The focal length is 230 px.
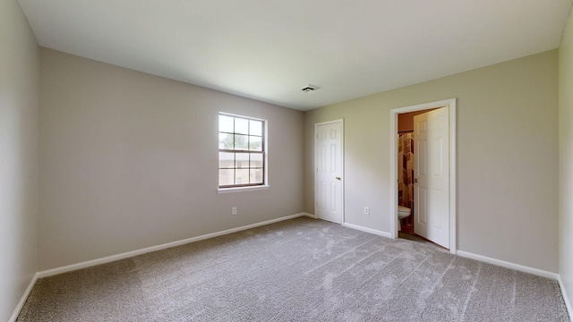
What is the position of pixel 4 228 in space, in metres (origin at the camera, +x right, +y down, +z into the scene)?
(-1.91, 0.46, 1.56)

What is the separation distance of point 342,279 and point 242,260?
1.18m

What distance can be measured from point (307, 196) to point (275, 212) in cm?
88

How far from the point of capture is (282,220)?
4574 millimetres

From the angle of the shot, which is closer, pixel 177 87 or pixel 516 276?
pixel 516 276

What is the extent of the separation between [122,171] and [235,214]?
1749 mm

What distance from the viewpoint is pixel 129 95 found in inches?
113

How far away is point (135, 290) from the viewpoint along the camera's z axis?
6.98 feet

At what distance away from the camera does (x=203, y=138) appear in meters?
3.52

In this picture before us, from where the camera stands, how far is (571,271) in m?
1.78

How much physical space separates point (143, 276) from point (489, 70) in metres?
4.47

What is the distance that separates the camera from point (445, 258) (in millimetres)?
2811

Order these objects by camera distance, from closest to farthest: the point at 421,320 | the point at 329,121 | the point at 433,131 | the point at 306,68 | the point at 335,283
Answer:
the point at 421,320, the point at 335,283, the point at 306,68, the point at 433,131, the point at 329,121

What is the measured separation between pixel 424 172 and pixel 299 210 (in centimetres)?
251

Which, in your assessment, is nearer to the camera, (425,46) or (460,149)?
(425,46)

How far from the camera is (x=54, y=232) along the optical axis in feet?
7.88

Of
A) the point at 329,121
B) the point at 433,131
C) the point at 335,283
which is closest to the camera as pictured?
the point at 335,283

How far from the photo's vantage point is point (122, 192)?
9.23ft

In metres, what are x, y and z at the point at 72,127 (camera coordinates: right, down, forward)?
(-2.33, -0.37, 2.50)

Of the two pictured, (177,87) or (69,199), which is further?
(177,87)

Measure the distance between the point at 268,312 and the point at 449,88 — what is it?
11.0 ft

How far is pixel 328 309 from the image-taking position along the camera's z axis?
72.7 inches

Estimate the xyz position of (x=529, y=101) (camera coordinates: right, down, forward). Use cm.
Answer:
(260, -64, 246)
